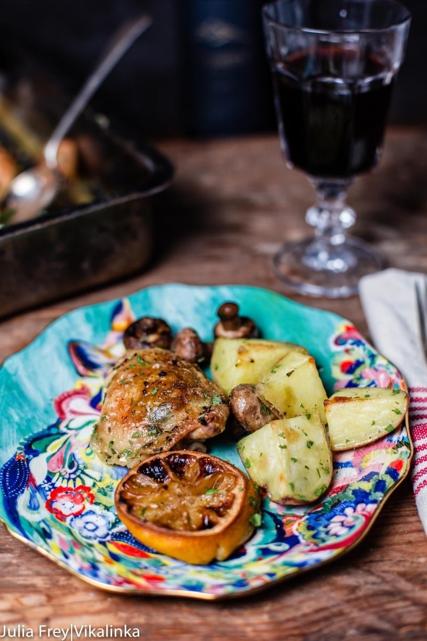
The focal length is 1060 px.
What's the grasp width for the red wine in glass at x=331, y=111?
0.065 metres
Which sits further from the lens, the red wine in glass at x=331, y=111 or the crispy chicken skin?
the red wine in glass
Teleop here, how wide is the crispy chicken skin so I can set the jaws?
0.063 metres
